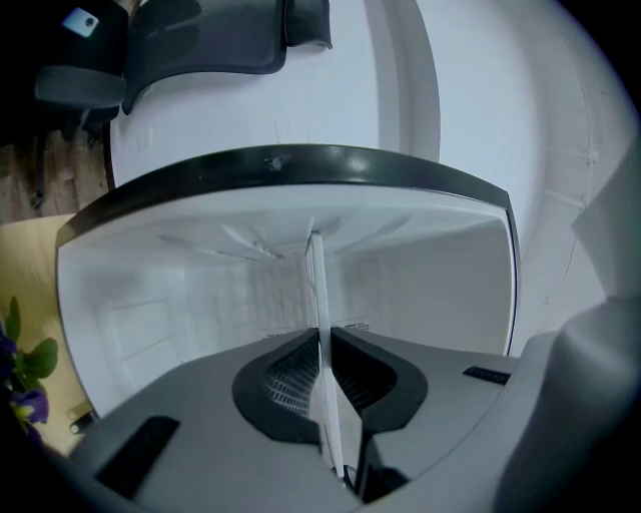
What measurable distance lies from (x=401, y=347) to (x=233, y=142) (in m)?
0.600

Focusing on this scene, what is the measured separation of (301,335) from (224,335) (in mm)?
218

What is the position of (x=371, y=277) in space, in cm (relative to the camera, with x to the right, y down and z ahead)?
(9.2, 3.9, 26.7)

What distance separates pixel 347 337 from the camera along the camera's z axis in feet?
0.290

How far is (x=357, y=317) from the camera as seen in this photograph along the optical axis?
0.262 metres

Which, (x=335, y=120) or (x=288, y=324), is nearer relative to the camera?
(x=288, y=324)

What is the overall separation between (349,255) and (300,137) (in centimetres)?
41.9

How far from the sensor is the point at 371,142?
451 millimetres

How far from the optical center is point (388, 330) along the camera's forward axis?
0.244m

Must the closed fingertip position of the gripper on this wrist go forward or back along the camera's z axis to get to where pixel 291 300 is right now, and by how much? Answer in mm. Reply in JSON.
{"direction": "forward", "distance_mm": 136}

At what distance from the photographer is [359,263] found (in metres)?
0.267

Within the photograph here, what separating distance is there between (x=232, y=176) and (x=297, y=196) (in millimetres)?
26

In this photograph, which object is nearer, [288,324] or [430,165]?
[430,165]

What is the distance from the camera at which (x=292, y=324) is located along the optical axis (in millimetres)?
242

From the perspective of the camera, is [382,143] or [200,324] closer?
[200,324]

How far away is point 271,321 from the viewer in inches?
9.40

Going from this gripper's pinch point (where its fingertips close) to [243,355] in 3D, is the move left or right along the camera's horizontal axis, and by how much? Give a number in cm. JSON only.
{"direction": "left", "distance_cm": 4.9}

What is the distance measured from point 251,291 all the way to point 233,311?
49 millimetres

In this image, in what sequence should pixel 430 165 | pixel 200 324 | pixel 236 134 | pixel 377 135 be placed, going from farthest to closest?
pixel 377 135 > pixel 236 134 > pixel 200 324 > pixel 430 165

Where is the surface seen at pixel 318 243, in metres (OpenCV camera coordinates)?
(-0.001, -0.008, 0.104)

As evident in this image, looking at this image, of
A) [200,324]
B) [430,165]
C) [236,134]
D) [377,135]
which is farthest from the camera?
[377,135]

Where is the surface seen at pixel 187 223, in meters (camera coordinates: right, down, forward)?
(-0.072, -0.017, 0.065)

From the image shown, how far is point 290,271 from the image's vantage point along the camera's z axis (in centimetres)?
24.8

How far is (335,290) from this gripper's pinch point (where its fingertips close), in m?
0.149

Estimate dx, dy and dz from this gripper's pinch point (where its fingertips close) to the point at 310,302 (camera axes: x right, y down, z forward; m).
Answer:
(-0.025, 0.025, 0.139)

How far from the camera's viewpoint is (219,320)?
0.727ft

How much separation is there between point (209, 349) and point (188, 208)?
0.290m
